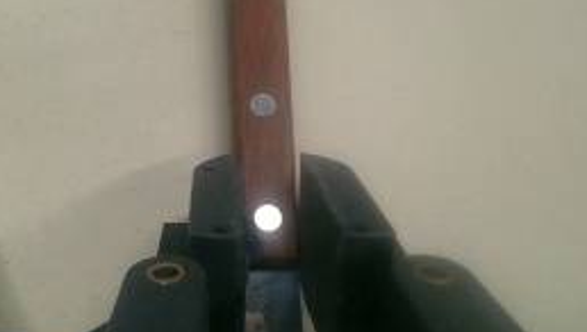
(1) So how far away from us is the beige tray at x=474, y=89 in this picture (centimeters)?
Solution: About 16.3cm.
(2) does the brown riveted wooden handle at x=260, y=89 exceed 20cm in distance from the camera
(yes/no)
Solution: No.
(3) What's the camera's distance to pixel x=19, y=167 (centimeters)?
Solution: Close to 10.3cm.
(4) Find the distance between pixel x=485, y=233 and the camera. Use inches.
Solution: 5.5in from the camera.
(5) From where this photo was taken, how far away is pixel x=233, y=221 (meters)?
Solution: That's 0.079m.
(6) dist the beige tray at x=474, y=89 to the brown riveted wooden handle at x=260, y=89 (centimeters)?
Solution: Close to 8.4cm.
